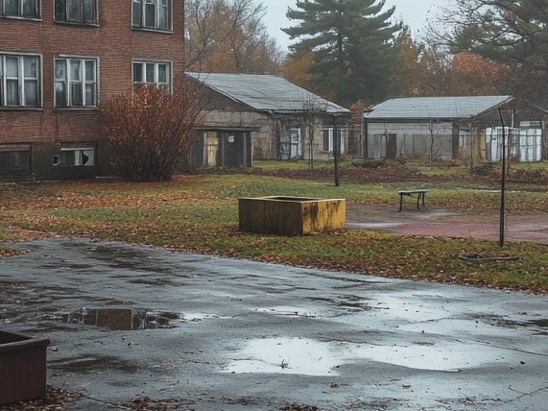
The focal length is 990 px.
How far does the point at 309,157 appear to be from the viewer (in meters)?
60.3

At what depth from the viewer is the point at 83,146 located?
3635 centimetres

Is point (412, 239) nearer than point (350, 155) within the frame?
Yes

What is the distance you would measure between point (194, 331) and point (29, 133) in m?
26.2

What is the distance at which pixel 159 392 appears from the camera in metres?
7.13

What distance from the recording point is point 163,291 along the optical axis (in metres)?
12.0

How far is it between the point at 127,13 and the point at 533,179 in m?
17.1

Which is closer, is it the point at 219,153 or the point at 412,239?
the point at 412,239

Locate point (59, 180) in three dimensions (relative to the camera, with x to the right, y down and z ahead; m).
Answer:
(-7.76, -0.91, 35.05)

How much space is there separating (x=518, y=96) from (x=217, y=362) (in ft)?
238

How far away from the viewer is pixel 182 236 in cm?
1817

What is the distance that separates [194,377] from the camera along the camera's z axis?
7.60m

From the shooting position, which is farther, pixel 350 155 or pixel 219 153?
pixel 350 155

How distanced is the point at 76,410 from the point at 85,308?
411 centimetres

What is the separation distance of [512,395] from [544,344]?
6.72 feet

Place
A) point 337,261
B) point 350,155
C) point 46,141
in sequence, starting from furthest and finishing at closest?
1. point 350,155
2. point 46,141
3. point 337,261

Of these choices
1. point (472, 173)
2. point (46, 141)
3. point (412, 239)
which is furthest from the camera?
point (472, 173)

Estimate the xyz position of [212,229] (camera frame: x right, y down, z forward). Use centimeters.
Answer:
(-122, 46, 1943)

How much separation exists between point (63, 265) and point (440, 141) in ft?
159

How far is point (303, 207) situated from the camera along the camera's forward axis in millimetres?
18286

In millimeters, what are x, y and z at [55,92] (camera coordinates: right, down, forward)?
(-7952, -4088, 35112)

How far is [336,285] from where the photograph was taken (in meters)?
12.7

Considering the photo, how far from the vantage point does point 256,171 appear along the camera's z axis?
4563 centimetres
